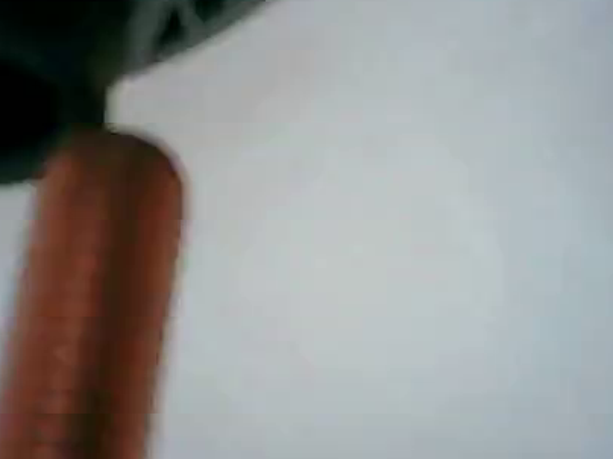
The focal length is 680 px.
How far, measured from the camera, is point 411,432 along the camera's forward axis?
0.840 ft

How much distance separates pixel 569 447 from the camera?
262 millimetres

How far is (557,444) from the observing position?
26.2 cm

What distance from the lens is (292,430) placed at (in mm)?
250

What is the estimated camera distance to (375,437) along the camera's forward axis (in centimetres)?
25.3

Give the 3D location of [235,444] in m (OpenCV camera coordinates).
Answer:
(-0.026, 0.078, 0.244)

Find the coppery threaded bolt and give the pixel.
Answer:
(75, 373)

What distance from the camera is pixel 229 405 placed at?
0.823 feet

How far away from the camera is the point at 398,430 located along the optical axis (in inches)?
10.06

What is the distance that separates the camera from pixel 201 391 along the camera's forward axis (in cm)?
25.2

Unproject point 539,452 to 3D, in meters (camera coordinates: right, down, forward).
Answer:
(0.087, 0.084, 0.260)
